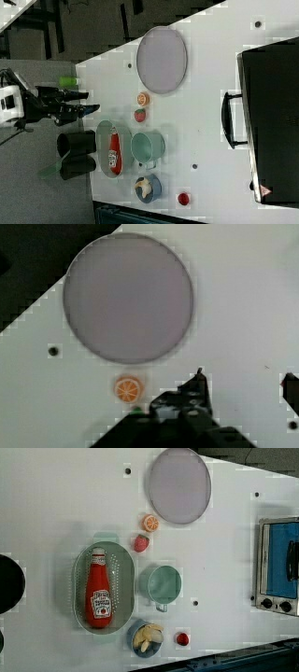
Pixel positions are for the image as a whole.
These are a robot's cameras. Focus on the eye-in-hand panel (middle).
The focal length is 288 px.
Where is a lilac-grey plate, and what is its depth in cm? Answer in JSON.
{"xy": [128, 298], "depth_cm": 54.6}
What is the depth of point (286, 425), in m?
0.552
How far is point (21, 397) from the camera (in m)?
0.532
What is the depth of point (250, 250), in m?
0.565
